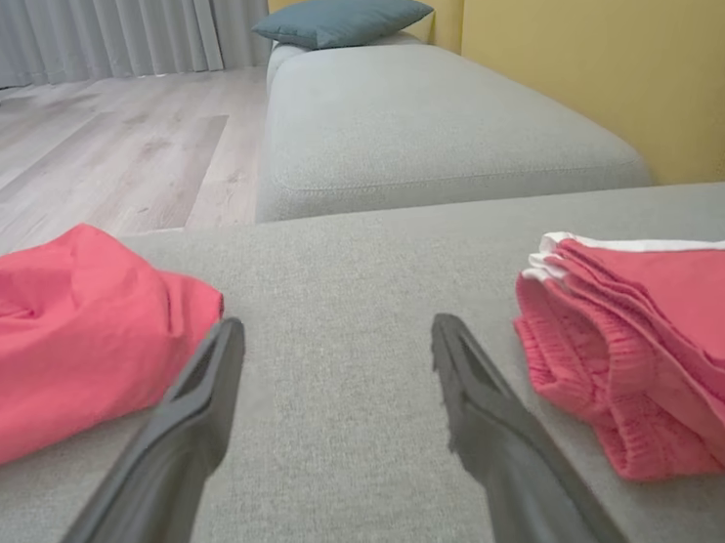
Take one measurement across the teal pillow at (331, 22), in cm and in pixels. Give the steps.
True size: about 55.1 cm
Edges: (268, 38), (419, 2)
Apparent size = sqrt((419 - 268)^2 + (38 - 2)^2) = 155 px
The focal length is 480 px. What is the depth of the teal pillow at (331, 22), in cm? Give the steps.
Distance from the camera = focal length * true size / apparent size = 480 * 55.1 / 155 = 170.6 cm
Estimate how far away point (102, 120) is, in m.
2.419
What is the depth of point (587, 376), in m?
0.226
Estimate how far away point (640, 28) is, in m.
0.714
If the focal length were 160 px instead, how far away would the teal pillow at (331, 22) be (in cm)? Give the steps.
Distance from the camera = focal length * true size / apparent size = 160 * 55.1 / 155 = 56.9 cm
